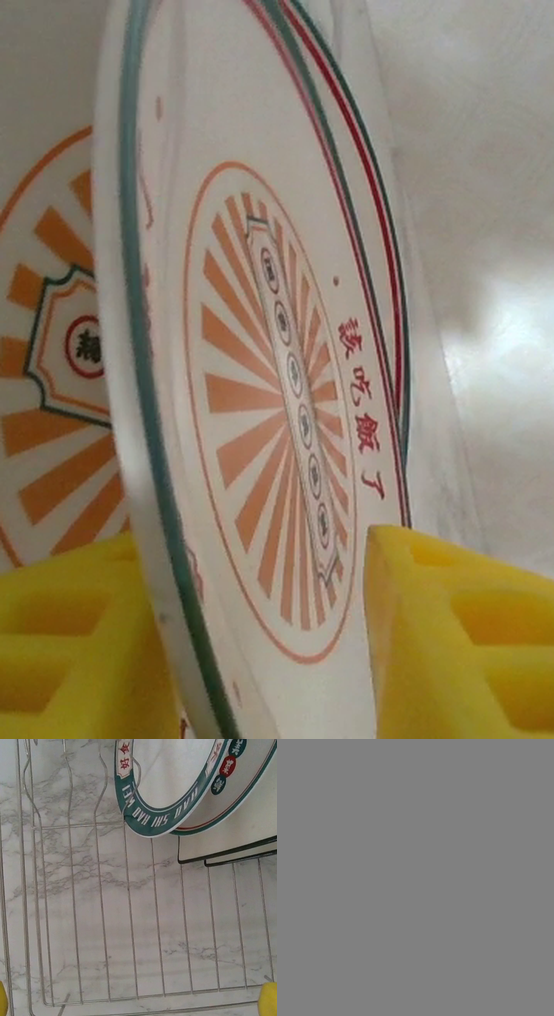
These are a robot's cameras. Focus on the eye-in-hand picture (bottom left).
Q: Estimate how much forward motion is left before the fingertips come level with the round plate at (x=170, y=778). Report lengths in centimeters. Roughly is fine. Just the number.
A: 18
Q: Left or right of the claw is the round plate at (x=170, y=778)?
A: right
